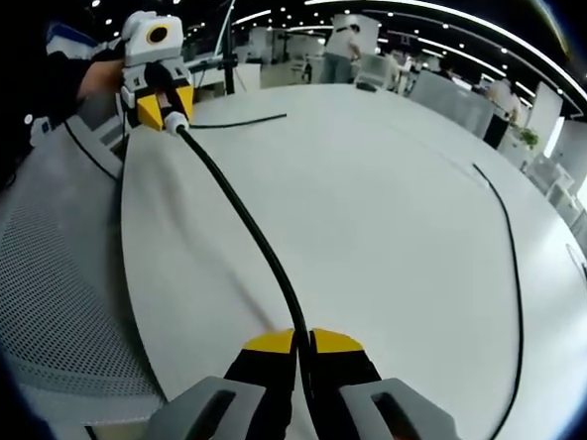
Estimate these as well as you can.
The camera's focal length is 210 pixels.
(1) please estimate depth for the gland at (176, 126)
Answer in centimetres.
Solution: 15.3
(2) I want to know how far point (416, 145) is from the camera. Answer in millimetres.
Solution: 384
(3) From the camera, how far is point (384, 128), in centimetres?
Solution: 43.0
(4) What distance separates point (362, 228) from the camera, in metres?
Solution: 0.209
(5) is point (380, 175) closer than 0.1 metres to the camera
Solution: No.
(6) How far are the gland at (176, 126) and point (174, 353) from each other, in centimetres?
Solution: 18.8
